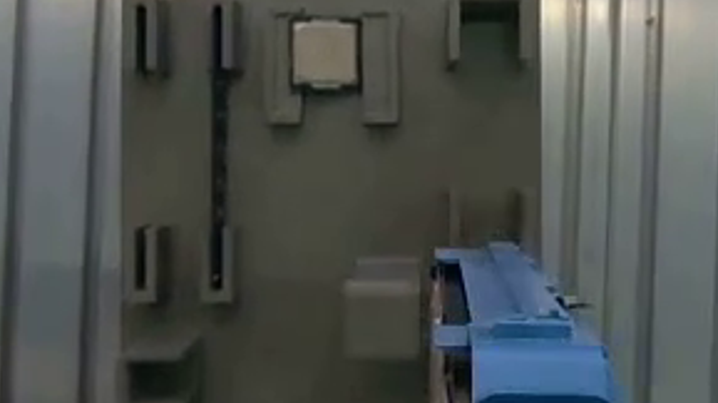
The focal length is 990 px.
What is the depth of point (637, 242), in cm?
49.8
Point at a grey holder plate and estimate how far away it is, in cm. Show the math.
Location: (324, 180)
Opposite edges: (120, 207), (540, 207)
Span in the image = 540 - 120 = 420 px
Physical span: about 20.6 cm
Depth = focal length * physical span / span in the image = 990 * 20.6 / 420 = 48.6 cm
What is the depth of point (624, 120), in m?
0.50
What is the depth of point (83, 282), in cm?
49.0
